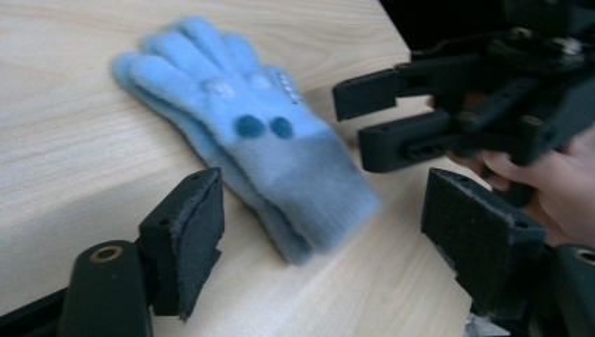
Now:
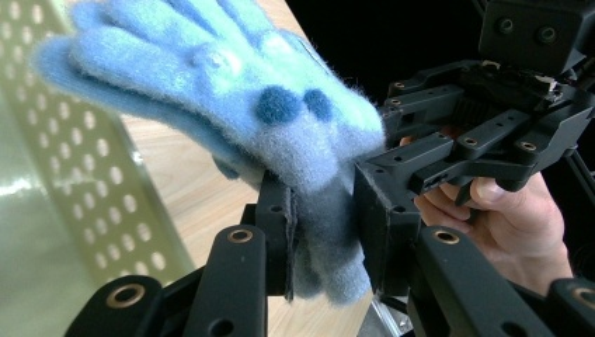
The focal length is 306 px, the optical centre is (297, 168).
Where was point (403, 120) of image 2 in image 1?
moved
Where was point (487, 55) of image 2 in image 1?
moved
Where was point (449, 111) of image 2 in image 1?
moved
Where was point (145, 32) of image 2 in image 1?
moved
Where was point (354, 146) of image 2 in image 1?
moved
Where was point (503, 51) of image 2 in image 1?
moved
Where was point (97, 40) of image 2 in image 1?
moved
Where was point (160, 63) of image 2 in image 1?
moved
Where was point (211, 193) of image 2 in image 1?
[39, 147]
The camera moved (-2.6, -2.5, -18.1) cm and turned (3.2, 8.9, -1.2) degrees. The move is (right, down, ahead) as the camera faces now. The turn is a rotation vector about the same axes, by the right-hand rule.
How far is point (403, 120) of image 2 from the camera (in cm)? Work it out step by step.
Match in image 1: it moved, so can't triangulate
Estimated depth ≈ 15.6 cm
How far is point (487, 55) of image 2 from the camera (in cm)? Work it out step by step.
Match in image 1: it moved, so can't triangulate
Estimated depth ≈ 17.1 cm
